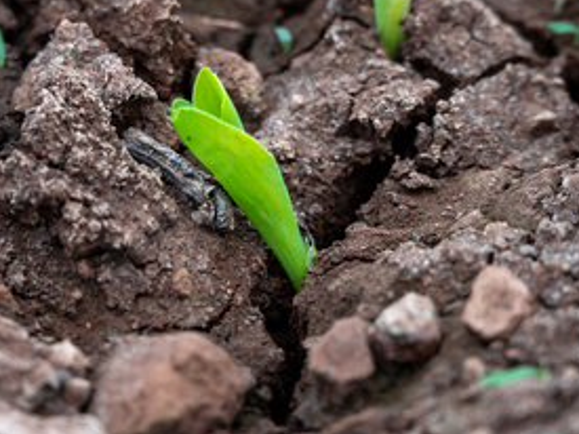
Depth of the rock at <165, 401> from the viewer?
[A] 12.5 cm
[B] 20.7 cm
[B] 20.7 cm
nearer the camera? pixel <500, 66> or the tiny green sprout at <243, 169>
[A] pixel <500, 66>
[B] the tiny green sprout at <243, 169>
[B] the tiny green sprout at <243, 169>
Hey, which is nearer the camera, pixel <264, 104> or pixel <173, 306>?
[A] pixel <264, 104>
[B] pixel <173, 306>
[B] pixel <173, 306>
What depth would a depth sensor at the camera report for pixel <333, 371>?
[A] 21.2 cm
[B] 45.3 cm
[A] 21.2 cm
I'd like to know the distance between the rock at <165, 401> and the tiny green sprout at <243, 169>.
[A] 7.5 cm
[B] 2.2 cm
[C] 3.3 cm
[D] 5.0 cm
[D] 5.0 cm
